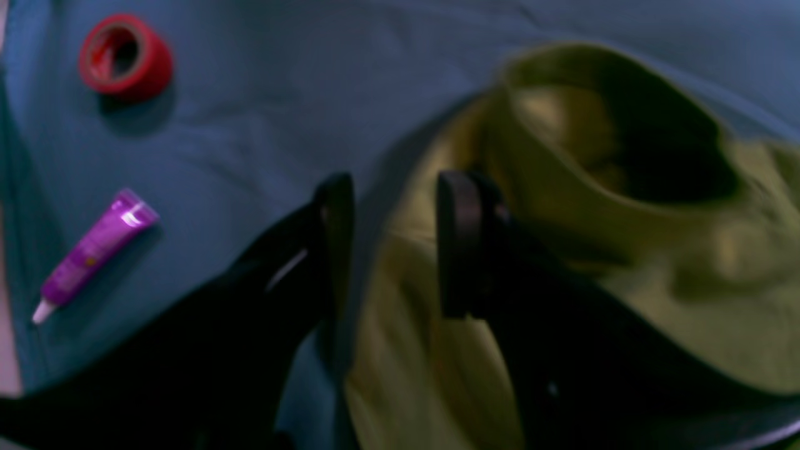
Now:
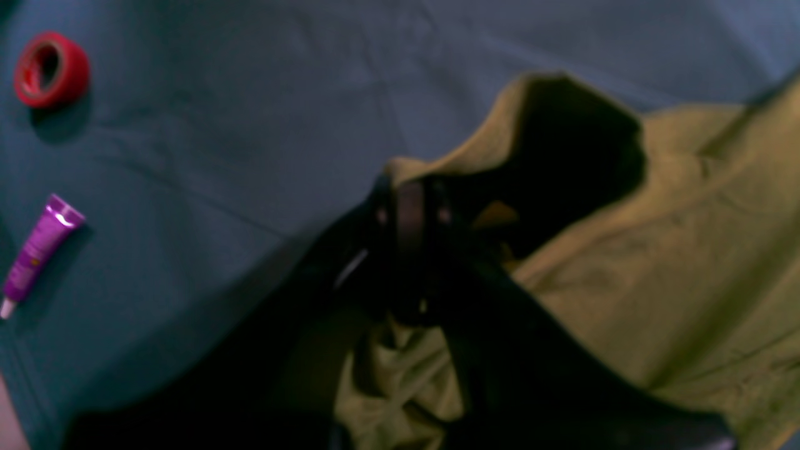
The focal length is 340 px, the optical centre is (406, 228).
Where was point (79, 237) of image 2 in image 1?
[145, 239]
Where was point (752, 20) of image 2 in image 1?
out of view
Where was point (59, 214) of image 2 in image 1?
[128, 211]
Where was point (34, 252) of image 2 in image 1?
[92, 250]
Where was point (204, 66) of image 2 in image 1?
[292, 64]
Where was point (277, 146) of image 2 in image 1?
[364, 148]
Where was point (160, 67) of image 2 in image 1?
[246, 64]
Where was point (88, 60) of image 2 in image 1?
[173, 56]
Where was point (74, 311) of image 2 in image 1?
[128, 321]
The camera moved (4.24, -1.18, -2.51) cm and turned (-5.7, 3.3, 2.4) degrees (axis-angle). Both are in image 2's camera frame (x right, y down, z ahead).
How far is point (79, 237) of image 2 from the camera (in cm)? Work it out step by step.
Same point in image 1: (145, 239)
Lens distortion: small
With the camera's turn undone = (145, 239) rotated by (5.7, -3.3, -2.4) degrees = (112, 217)
Shift in x = 112 - 79 = 33 px
Pixels from centre = 112 - 406 = -294 px
Depth = (focal length * move right - pixels from centre * move ahead) / shift = (340 * 4.24 - (-294) * (-2.51)) / 33 = (1441.6 - 737.94) / 33 = 703.66 / 33 = 21.3 cm
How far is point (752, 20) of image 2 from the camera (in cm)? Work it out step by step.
Same point in image 1: out of view, so can't triangulate
Estimated depth ~ 21.1 cm
